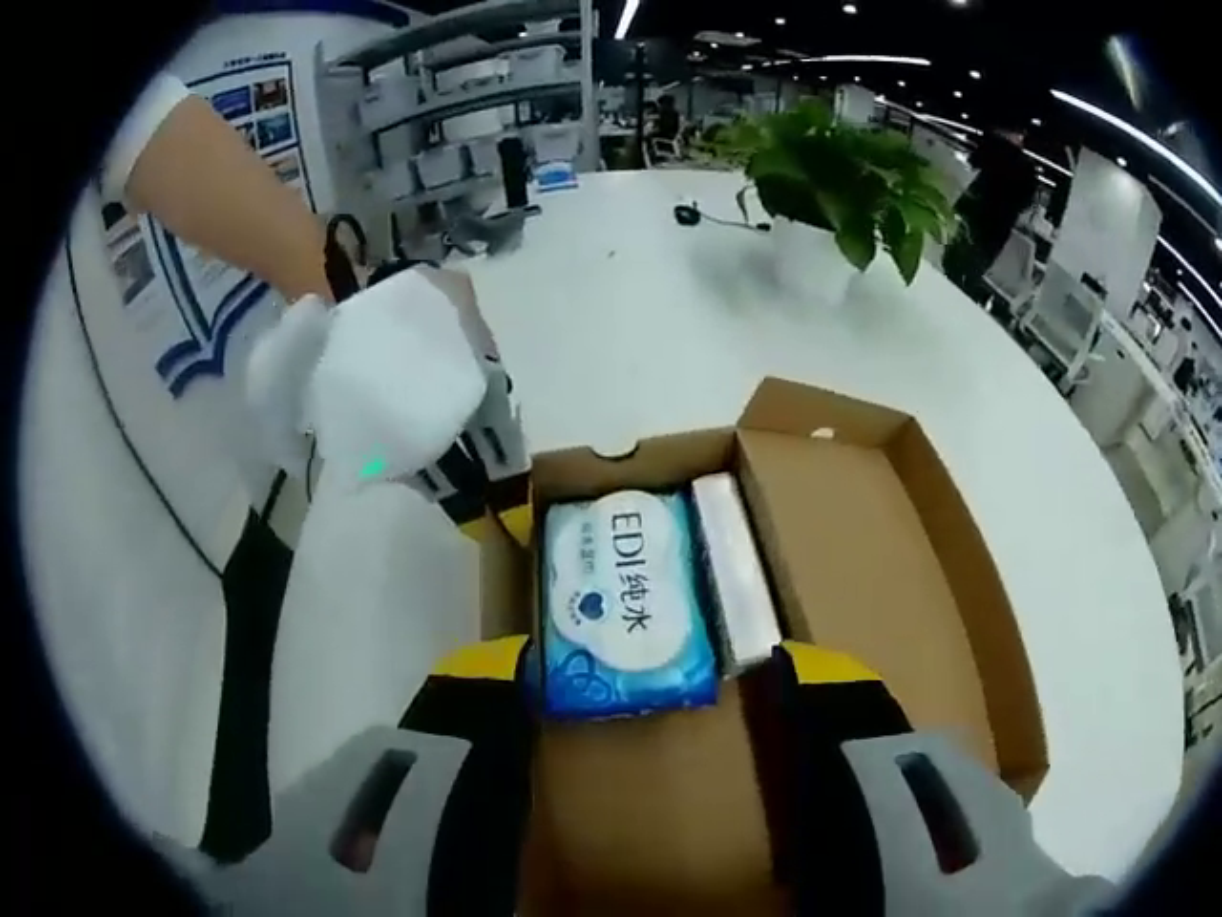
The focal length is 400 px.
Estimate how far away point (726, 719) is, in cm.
21.6
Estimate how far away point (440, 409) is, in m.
0.13
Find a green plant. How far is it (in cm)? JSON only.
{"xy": [854, 182], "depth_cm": 35.5}
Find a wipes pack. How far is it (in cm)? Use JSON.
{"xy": [625, 639], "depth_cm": 19.6}
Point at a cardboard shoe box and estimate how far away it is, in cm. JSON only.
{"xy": [646, 810], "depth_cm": 17.7}
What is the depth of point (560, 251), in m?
0.68
